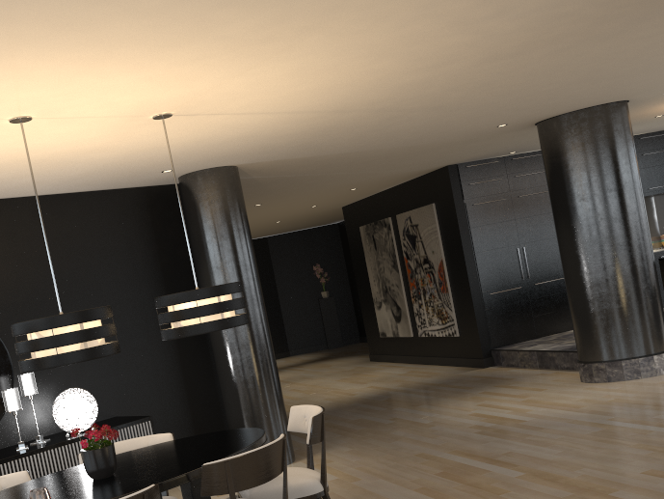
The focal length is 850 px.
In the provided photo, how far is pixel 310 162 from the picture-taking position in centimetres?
853

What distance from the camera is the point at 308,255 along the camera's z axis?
19148 millimetres

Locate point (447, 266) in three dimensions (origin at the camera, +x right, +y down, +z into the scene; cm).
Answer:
(159, 25, 1188)

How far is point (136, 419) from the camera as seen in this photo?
674cm

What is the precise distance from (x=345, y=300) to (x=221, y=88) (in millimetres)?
14553

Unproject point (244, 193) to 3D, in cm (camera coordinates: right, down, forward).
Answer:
(-103, -65, 997)

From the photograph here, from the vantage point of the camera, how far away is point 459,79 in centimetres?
595

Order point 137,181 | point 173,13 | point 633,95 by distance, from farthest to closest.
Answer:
point 633,95
point 137,181
point 173,13

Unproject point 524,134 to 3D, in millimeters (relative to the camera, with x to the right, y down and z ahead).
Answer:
(2156, -1273, 9859)

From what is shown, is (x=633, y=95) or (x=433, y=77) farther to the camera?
(x=633, y=95)

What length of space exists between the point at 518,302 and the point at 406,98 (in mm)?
6042

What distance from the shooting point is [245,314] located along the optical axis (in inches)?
199

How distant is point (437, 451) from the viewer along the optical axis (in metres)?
7.03

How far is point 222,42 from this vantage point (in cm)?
395

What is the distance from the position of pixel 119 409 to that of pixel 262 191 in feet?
12.2

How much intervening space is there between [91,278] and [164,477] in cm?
346

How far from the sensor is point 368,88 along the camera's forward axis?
5609 mm

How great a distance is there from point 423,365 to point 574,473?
7272mm

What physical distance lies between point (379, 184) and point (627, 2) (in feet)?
24.7

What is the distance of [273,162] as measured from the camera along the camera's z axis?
7996 millimetres

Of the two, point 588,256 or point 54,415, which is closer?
point 54,415

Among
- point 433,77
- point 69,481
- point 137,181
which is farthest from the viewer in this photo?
point 137,181

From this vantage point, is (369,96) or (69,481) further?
(369,96)
